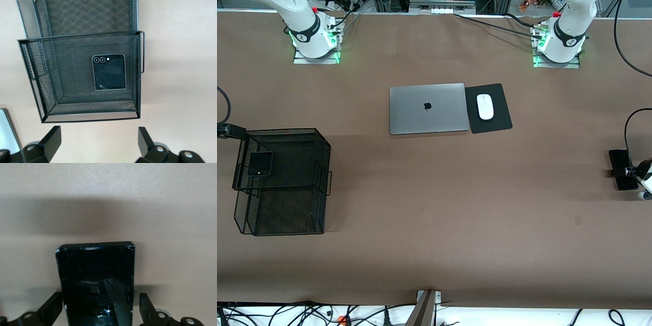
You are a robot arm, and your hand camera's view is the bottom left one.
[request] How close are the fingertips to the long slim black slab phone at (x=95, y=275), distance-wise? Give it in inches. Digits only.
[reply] 2.1
